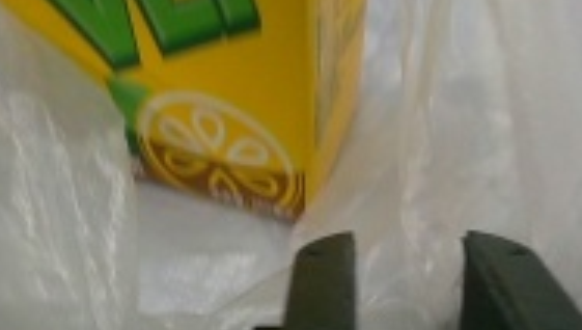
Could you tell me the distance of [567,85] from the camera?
0.175 meters

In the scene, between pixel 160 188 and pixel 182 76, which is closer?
pixel 182 76

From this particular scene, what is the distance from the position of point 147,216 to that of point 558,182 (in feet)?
0.314

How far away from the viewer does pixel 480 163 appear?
16.1 centimetres

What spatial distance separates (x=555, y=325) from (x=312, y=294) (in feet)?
0.099

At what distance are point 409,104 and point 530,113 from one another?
31 mm

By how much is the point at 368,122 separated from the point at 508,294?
9.2 cm

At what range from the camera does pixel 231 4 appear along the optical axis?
0.115 meters

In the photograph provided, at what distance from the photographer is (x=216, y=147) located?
0.142 m

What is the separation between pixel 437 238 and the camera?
0.459 feet

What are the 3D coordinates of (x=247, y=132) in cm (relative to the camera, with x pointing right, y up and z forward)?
(-0.8, 0.6, 13.5)

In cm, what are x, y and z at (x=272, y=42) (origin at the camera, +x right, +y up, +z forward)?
(-0.3, 2.0, 11.8)

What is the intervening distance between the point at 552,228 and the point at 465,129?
3.4cm

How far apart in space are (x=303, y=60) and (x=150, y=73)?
1.27 inches

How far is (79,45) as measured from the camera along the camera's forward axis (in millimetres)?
135

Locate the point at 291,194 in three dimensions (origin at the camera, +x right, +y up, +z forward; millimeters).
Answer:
(0, -7, 145)

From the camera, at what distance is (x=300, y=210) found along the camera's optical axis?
14.6 cm

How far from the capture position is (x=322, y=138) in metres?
0.141

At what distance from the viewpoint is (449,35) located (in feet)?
0.612
